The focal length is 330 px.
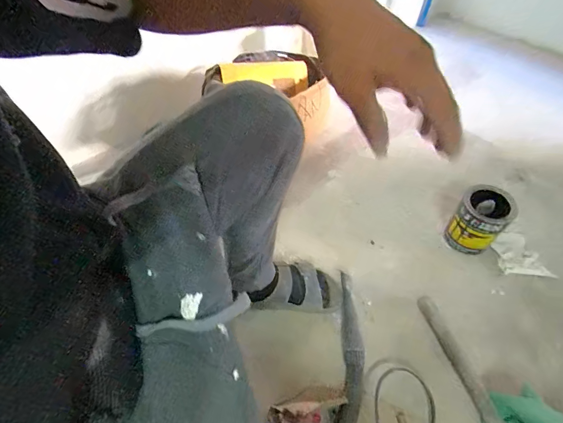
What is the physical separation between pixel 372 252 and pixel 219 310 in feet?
1.70

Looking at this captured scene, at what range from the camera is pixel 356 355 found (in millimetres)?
607

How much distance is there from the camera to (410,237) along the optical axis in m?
0.78

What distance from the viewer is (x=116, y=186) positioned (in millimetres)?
344

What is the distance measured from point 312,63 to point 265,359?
77.6 cm

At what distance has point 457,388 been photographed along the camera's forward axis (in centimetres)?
59.0

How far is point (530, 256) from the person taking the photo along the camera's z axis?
72.6 centimetres

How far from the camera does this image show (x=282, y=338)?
647mm

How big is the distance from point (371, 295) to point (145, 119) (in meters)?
0.78

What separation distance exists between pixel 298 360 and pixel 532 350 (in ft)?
1.45

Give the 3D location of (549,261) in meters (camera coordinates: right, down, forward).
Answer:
(0.590, 0.110, 0.715)

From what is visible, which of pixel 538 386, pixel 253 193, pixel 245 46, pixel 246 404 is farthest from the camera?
pixel 245 46

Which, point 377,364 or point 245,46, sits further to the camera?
point 245,46

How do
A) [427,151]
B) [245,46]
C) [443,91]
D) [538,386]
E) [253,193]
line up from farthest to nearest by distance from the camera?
[245,46], [427,151], [538,386], [253,193], [443,91]

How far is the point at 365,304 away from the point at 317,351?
15.0cm

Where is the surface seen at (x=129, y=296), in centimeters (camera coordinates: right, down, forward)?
(-16.3, 9.1, 35.0)

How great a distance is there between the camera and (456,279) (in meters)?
0.70

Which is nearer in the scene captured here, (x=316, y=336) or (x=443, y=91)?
(x=443, y=91)

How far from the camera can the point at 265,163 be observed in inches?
14.94

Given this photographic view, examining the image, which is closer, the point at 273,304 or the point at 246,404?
the point at 246,404

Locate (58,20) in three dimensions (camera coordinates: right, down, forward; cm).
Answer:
(-17.3, -14.8, 25.2)

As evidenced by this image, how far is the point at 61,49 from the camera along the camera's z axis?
0.28m

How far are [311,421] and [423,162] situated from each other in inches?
28.10
